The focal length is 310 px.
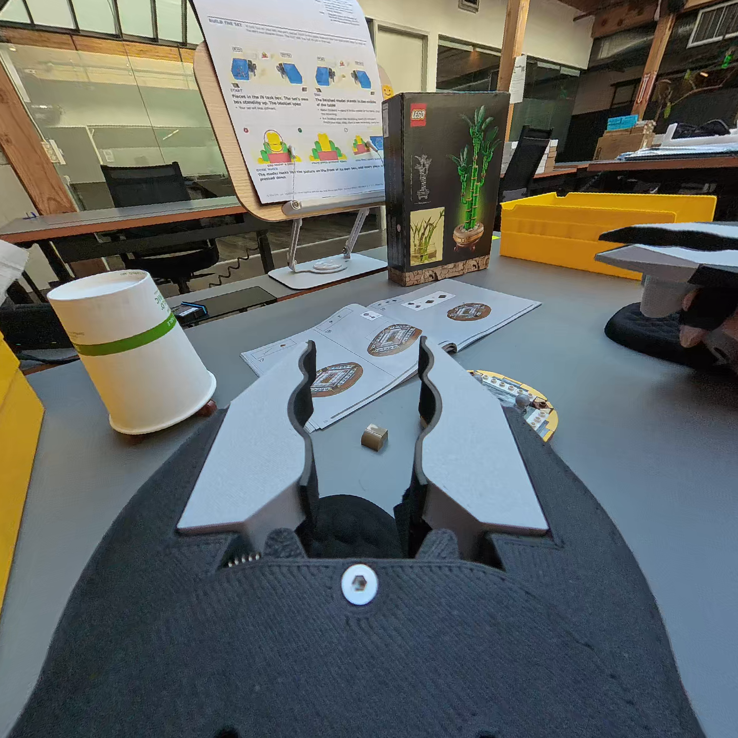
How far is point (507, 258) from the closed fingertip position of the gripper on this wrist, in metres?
0.62

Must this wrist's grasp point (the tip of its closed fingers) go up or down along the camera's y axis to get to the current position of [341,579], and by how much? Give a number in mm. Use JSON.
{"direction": "down", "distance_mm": 49}

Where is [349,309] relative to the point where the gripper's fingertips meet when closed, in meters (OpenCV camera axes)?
(-0.027, -0.070, 0.288)

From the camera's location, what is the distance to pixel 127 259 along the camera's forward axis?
190.4 cm

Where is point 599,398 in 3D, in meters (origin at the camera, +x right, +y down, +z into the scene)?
(0.206, 0.026, 0.277)

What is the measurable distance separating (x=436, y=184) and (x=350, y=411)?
1.323 feet

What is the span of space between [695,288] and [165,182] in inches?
109.70

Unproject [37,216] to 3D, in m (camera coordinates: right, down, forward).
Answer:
(-1.704, -0.783, 1.591)

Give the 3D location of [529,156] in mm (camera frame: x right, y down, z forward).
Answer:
(1189, -1570, 2289)

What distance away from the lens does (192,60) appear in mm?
3183

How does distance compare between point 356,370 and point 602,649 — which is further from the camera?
point 356,370

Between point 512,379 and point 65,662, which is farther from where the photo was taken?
point 512,379

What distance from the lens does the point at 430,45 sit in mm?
4354

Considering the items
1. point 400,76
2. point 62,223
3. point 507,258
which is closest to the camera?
point 507,258

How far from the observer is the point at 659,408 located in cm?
26.2

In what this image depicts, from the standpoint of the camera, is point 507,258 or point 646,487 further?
point 507,258

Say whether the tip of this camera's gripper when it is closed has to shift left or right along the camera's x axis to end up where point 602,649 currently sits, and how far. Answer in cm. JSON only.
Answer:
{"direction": "right", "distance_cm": 3.5}

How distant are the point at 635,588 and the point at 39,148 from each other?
292.1 centimetres

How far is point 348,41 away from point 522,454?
71.5 cm

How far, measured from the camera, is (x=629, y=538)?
0.18m

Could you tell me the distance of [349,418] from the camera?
275 mm

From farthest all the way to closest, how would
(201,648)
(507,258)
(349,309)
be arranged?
(507,258) → (349,309) → (201,648)

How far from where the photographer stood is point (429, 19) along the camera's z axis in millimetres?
4235

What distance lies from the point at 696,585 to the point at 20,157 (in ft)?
9.70

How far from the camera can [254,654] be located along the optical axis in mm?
43

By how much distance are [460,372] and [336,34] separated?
0.68 m

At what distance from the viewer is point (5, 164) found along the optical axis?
8.693 feet
